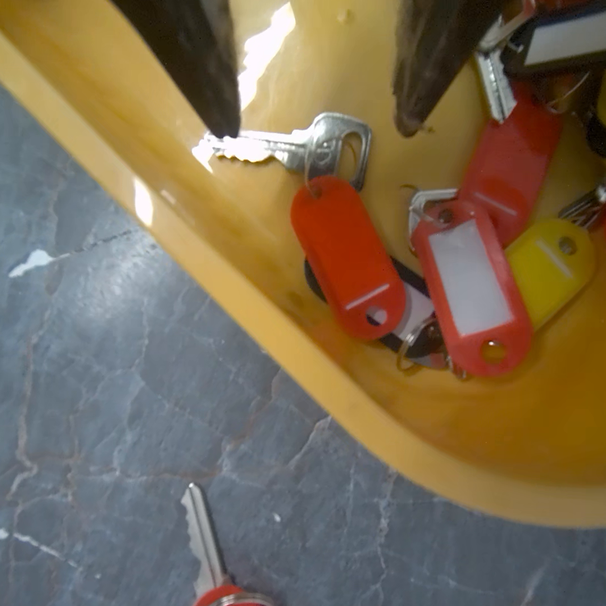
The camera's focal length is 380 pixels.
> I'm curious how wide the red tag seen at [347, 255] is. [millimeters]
22 millimetres
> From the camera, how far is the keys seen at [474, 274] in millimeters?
104 millimetres
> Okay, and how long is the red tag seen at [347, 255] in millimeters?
48 millimetres
